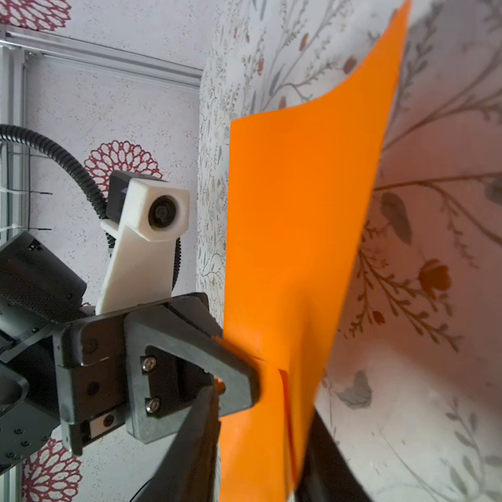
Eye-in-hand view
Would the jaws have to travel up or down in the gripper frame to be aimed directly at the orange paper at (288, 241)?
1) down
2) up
2) up
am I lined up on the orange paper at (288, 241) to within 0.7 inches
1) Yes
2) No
2) No
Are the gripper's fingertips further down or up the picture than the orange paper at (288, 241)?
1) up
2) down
2) down
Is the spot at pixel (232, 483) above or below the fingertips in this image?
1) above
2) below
2) below
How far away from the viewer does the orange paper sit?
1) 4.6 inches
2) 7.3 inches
1) 4.6 inches
